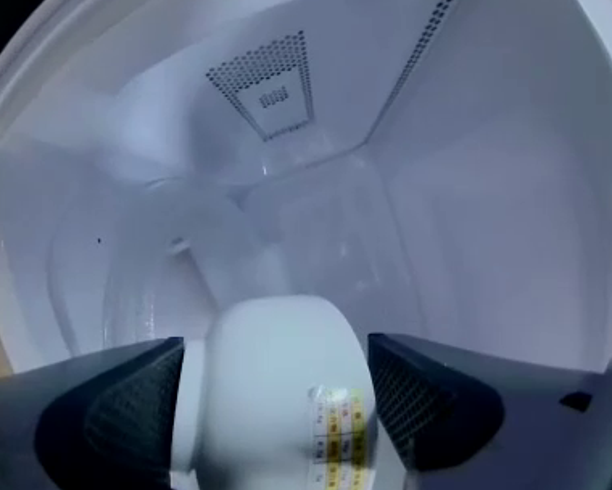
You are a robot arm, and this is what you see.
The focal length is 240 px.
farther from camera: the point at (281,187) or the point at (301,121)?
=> point at (281,187)
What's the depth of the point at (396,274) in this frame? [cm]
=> 29
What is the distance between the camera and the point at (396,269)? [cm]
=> 29
